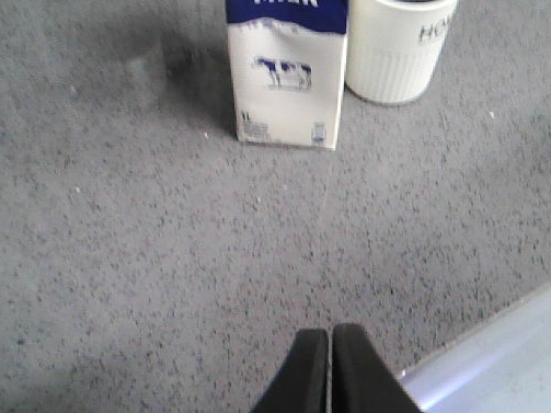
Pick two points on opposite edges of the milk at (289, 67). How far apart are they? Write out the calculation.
True size: about 7.2 cm
Edges: (230, 67), (344, 67)
Size in pixels = 344 - 230 = 114 px
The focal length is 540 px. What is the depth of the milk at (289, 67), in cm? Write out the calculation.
Depth = focal length * true size / size in pixels = 540 * 7.2 / 114 = 34.1 cm
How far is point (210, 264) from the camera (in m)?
0.35
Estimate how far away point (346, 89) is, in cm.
43.5
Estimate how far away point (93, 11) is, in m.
0.46
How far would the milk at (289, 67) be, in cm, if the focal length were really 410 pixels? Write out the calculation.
Depth = focal length * true size / size in pixels = 410 * 7.2 / 114 = 25.9 cm
